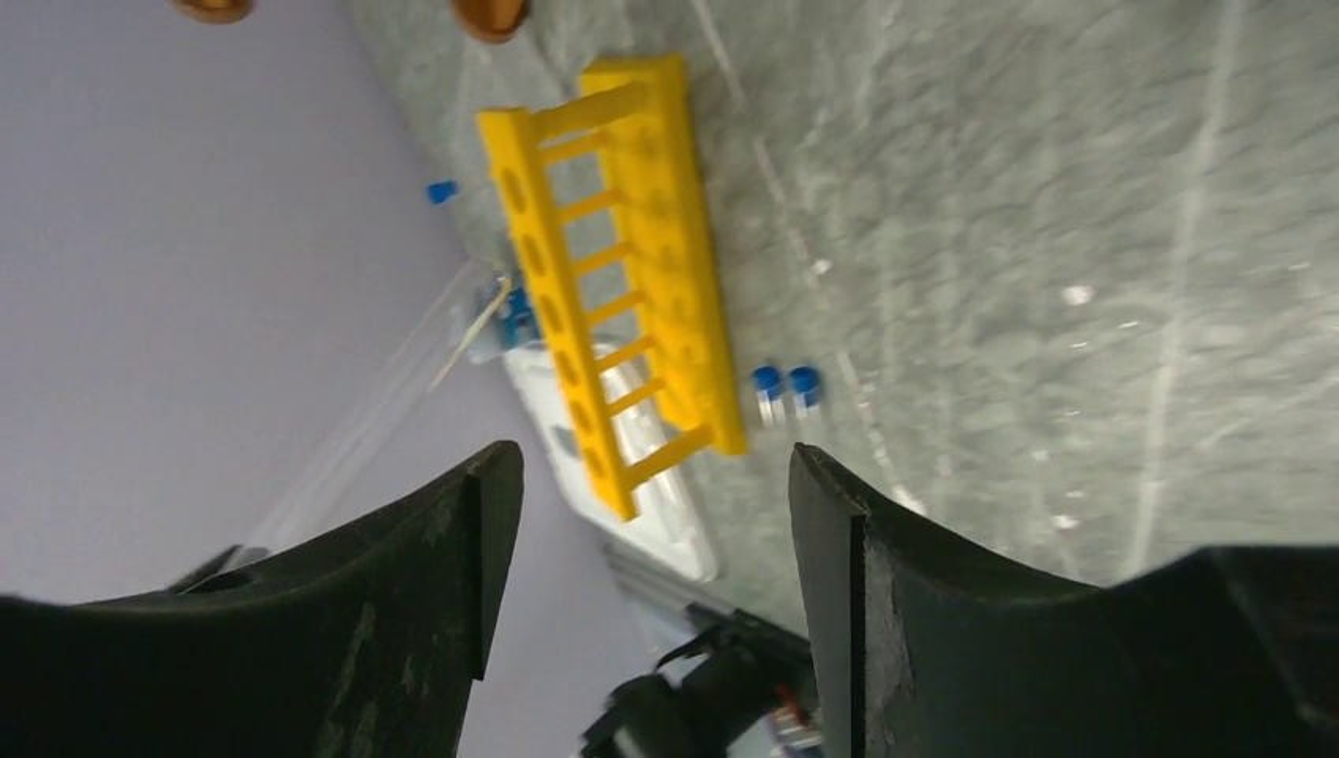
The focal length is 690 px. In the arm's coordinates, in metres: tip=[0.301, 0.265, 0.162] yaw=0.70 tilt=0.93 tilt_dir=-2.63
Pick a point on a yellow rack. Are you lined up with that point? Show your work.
Yellow rack: at (626, 122)
Where the gripper would land, going straight down: (1046, 242)
Offset right in the image ≈ -0.215 m
Offset up in the image ≈ -0.022 m (measured parallel to the ground, though from here the point appears above the landing spot)
Image right, in the arm's axes = (cos(yaw), sin(yaw)) = (cos(0.70), sin(0.70)) = (0.765, 0.644)
Image up, in the arm's axes = (-sin(yaw), cos(yaw)) = (-0.644, 0.765)
Move = offset right · image right + offset up · image up = -0.215 · (0.765, 0.644) + (-0.022) · (-0.644, 0.765) = (-0.150, -0.155) m
Target = tip + move = (0.301, 0.265) + (-0.150, -0.155) = (0.151, 0.110) m
Length of the move = √((-0.150)² + (-0.155)²) = 0.216 m
Lined up (within 0.02 m)? 0.216 ≥ 0.02, so no
